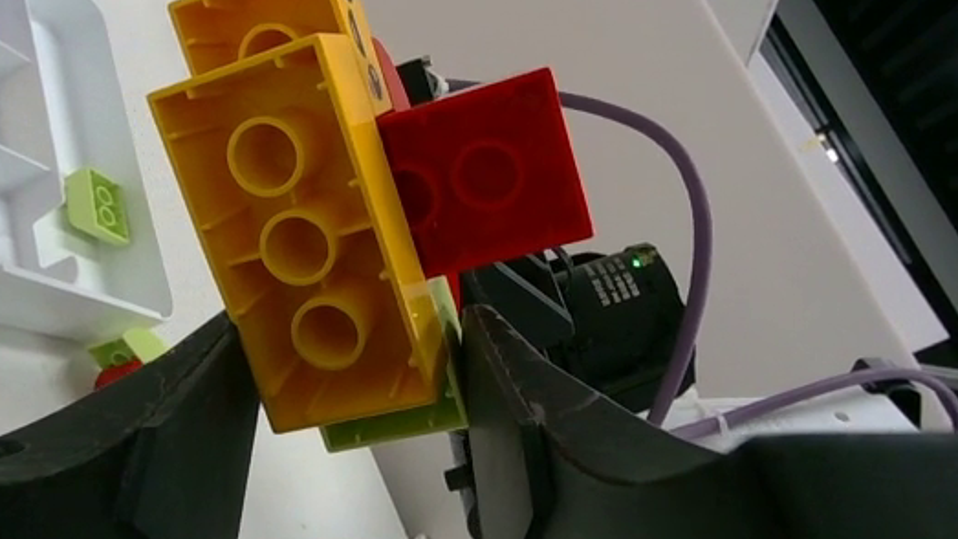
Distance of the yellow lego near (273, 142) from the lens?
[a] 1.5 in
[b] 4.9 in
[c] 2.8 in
b
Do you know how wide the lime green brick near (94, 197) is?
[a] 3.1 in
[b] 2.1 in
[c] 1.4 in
c
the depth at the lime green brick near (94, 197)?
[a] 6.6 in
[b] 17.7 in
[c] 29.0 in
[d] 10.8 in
b
